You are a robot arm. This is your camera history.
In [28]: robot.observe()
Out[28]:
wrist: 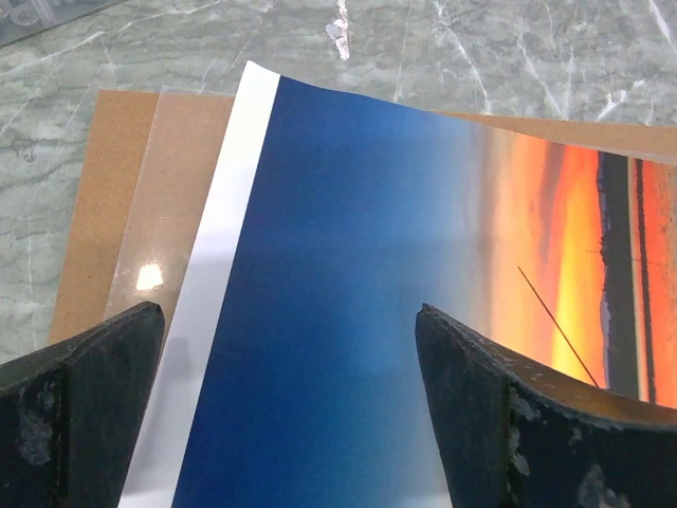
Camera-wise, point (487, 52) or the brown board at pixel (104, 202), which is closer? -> brown board at pixel (104, 202)
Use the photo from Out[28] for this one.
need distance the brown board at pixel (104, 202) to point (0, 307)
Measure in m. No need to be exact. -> 0.05
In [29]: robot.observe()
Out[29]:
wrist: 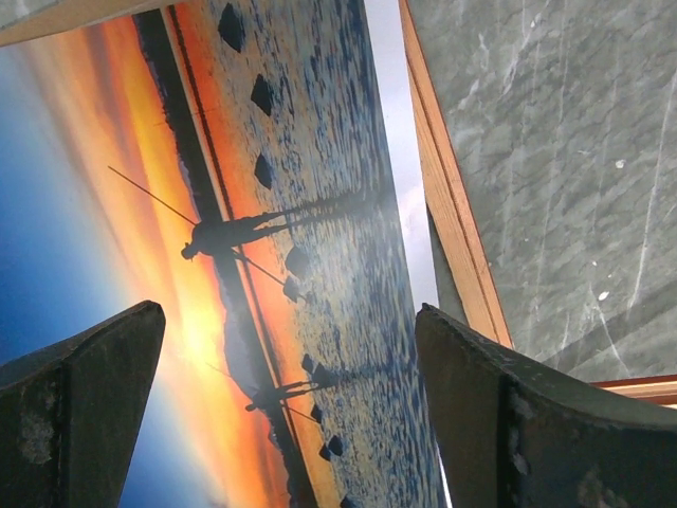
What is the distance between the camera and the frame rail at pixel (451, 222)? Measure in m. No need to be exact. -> 0.30
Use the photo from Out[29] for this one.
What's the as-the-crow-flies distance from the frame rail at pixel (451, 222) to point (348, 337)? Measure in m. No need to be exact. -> 0.10
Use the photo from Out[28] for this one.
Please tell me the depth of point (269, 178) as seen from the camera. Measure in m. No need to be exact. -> 0.19
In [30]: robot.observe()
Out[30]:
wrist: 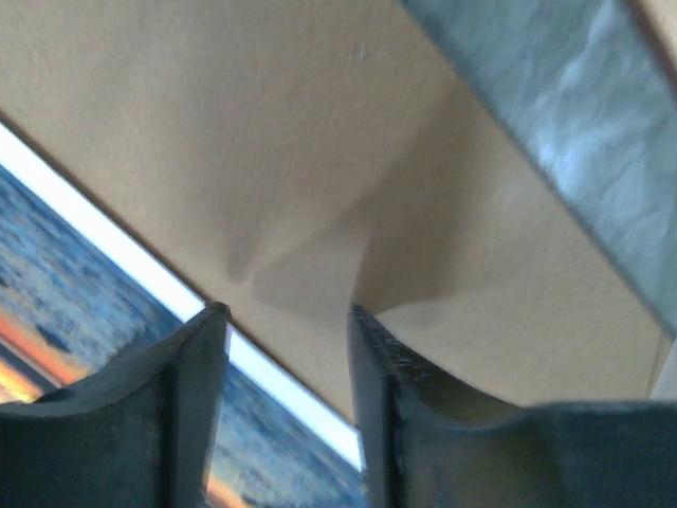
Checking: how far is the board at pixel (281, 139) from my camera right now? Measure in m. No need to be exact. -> 0.13
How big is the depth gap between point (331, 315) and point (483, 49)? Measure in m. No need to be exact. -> 0.05
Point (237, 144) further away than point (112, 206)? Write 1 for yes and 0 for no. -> 0
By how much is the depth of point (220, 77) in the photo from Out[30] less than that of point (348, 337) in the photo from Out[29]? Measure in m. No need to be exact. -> 0.18
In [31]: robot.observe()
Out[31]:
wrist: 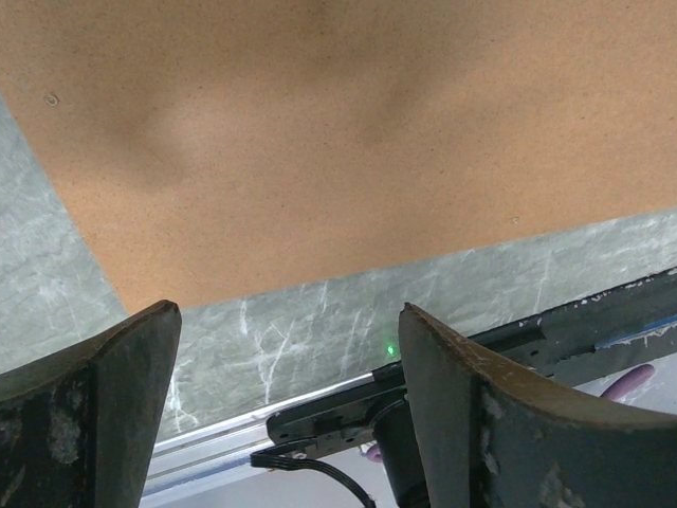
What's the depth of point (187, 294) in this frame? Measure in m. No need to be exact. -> 0.22
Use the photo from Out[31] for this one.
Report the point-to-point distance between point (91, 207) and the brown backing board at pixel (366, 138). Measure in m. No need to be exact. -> 0.11
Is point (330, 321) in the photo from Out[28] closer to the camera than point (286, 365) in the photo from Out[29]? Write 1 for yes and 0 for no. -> 1
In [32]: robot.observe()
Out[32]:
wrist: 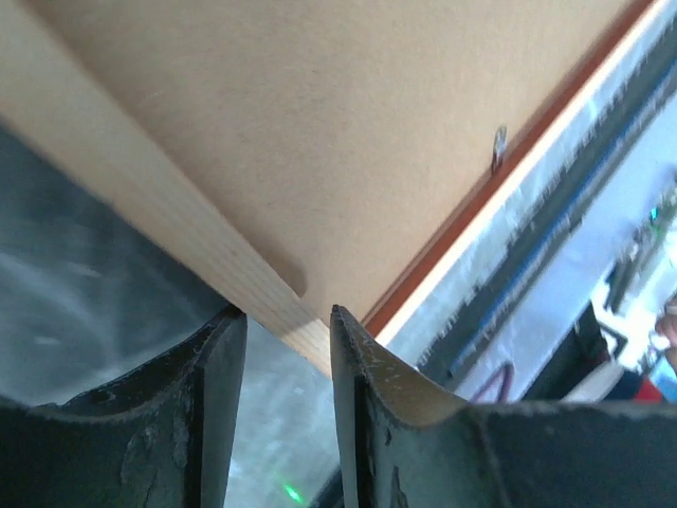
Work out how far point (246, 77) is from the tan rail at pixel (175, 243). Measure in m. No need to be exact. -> 0.04
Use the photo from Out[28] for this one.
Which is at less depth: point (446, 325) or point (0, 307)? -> point (446, 325)
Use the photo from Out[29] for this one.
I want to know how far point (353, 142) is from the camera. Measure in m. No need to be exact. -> 0.26
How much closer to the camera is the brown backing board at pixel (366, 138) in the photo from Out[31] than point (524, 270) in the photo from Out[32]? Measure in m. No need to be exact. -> 0.18
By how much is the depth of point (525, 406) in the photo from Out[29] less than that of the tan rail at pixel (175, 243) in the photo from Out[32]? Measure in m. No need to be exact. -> 0.03
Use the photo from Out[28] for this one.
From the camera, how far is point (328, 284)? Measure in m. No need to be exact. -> 0.18
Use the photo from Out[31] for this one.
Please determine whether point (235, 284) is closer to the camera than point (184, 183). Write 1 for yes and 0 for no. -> 0
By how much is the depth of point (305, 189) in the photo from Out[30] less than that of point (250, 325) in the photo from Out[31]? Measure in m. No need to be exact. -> 0.11
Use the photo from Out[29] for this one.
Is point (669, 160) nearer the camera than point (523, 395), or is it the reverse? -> point (523, 395)
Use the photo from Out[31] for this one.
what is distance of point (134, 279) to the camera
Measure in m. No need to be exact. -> 0.20
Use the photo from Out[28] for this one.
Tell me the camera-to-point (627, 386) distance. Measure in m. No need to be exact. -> 0.18
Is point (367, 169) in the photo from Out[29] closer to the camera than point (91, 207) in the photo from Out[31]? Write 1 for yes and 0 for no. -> 0
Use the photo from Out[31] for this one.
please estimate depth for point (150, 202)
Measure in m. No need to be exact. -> 0.18
